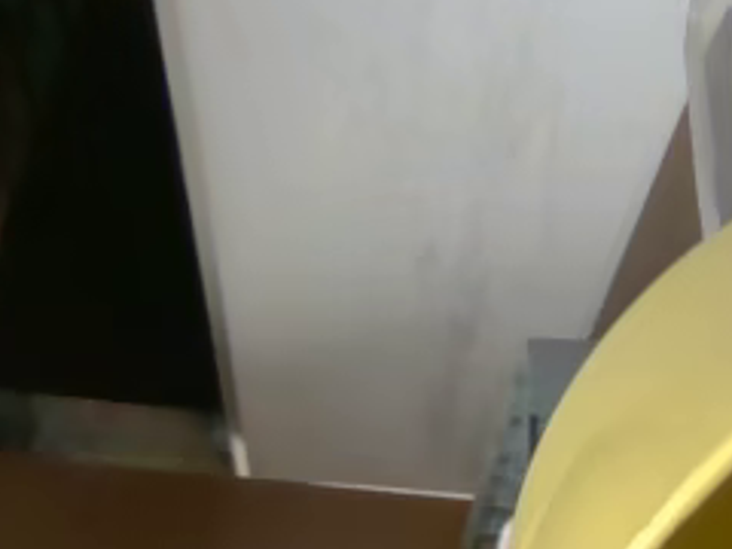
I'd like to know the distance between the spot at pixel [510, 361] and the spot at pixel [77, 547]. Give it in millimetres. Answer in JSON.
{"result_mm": 598}
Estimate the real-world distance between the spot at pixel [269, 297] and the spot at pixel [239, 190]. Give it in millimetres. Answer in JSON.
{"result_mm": 154}
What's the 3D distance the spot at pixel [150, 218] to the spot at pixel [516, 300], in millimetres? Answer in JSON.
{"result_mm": 356}
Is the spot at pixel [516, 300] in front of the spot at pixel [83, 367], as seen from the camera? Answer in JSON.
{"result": true}
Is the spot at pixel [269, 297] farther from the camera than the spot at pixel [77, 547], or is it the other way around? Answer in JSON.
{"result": "spot at pixel [77, 547]"}
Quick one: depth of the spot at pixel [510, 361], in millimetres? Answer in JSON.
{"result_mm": 1025}
